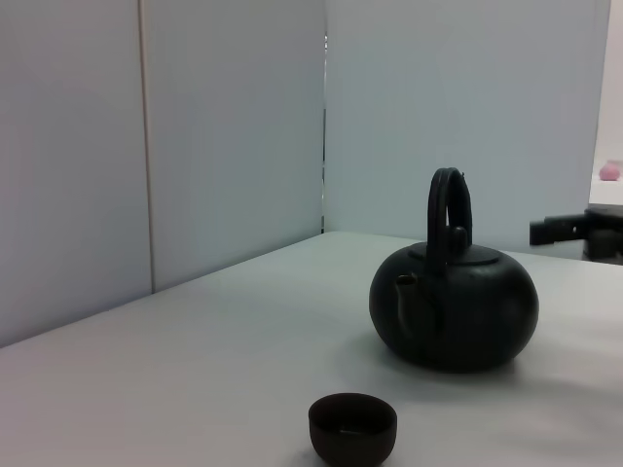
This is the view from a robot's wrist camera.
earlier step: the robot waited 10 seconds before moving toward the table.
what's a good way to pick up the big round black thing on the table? grip it by the arched handle on top and keep it level so nothing spills.
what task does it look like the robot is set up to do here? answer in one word pouring
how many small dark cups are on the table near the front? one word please one
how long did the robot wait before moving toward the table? it waited 10 seconds.
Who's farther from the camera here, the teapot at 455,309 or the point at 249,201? The point at 249,201.
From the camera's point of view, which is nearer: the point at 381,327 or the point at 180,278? The point at 381,327.
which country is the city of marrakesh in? it's in morocco
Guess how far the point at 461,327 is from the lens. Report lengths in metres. 0.429 m.
